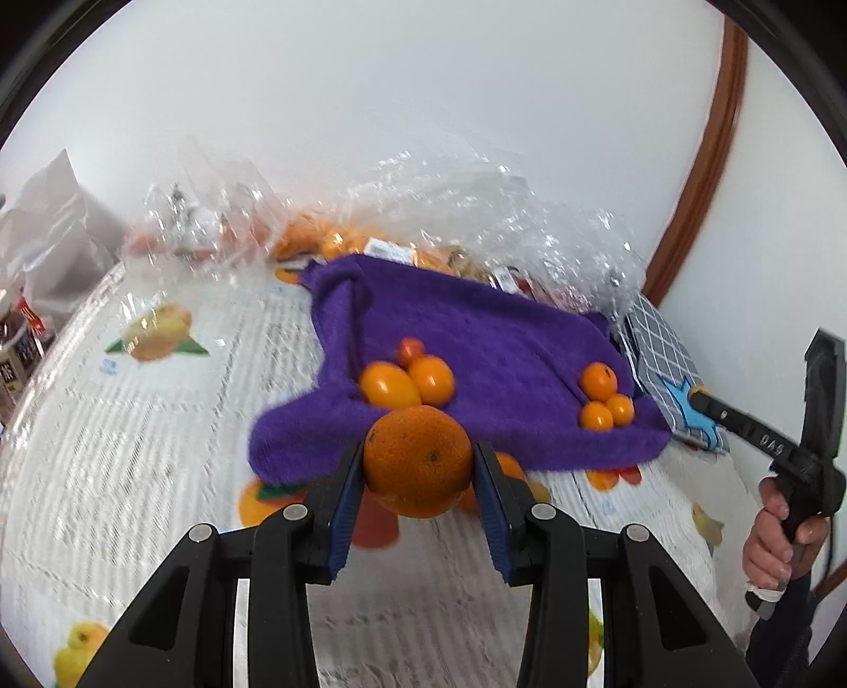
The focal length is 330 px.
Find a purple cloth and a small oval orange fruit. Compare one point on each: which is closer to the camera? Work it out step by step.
Purple cloth: at (516, 354), depth ≈ 32.8 cm
Small oval orange fruit: at (433, 378), depth ≈ 21.8 cm
Compare the depths: 21.8 < 32.8
Answer: small oval orange fruit
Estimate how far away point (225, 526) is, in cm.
12.4
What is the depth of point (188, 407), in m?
0.163
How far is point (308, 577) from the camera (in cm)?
6.4
